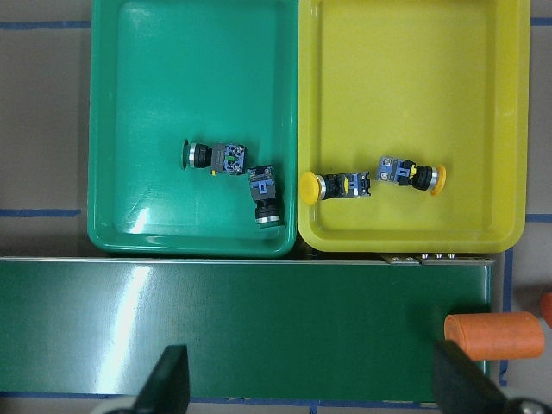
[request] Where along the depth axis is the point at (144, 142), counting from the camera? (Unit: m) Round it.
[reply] Close to 0.50 m.
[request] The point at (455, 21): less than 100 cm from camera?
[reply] Yep.
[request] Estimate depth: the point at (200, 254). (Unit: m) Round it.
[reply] It's about 0.48 m away.
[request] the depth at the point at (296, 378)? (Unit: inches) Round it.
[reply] About 17 in.
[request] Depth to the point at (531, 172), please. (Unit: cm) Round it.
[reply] It's about 49 cm away.
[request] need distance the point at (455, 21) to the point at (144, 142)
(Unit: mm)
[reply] Somewhere around 409 mm.
